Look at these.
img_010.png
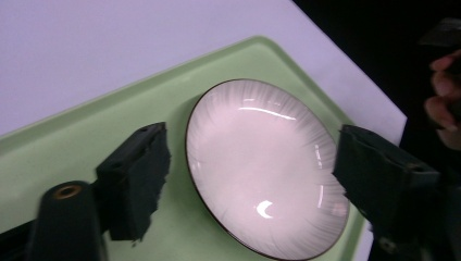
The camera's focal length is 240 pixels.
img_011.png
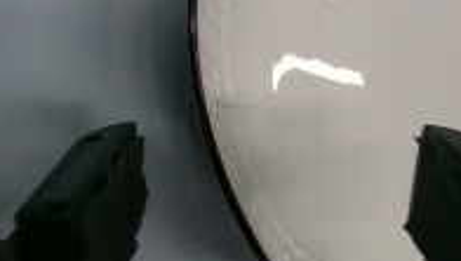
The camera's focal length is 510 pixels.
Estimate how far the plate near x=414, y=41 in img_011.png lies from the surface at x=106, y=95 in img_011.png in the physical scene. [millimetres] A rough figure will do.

113

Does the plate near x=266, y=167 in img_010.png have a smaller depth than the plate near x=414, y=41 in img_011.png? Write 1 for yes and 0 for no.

0

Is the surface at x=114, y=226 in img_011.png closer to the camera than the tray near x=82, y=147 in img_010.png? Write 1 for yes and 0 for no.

1

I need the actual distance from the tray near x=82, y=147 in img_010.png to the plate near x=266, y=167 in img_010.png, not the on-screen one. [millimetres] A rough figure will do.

168

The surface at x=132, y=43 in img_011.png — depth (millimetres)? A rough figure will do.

133

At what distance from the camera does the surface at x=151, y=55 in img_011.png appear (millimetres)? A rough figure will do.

135

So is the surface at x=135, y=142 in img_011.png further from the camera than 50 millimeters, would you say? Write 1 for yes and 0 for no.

1

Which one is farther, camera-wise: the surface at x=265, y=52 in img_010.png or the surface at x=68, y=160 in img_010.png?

surface at x=265, y=52 in img_010.png

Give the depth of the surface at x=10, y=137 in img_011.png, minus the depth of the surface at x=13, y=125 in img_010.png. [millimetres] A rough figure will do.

-56

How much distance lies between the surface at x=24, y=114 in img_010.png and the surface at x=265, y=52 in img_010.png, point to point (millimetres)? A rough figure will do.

302

